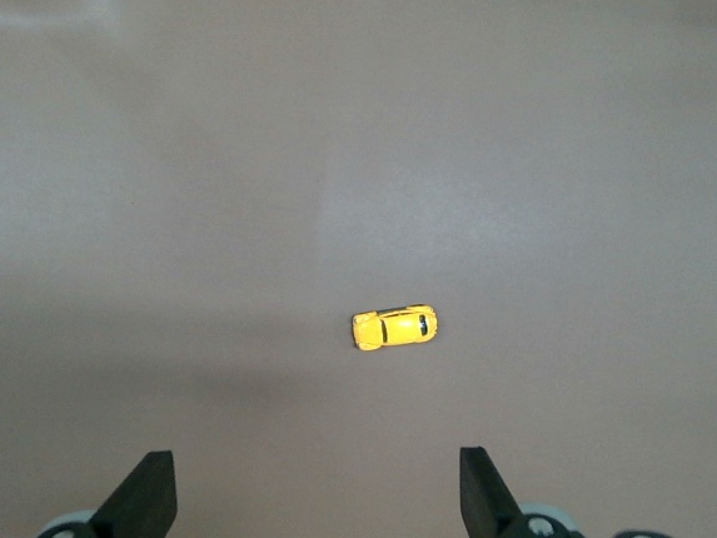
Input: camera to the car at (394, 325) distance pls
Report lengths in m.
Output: 0.601 meters
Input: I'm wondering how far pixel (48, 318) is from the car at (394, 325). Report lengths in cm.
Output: 45.9 centimeters
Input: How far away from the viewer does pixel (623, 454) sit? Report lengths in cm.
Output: 63.8 centimeters
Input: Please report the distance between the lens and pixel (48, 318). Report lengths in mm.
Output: 631 millimeters
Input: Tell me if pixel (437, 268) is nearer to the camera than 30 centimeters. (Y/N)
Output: N
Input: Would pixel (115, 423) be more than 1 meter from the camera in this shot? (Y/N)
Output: N
